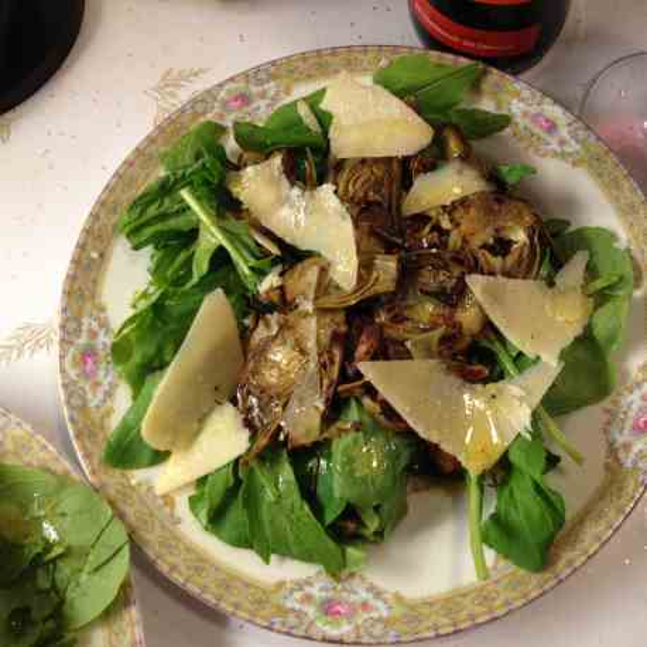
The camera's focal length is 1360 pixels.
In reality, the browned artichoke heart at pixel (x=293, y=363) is 1.6 inches wide.
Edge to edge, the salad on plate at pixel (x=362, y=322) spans 9.0 inches.
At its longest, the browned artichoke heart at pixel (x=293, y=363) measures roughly 3.5 inches.
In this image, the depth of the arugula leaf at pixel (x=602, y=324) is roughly 24.0 inches.
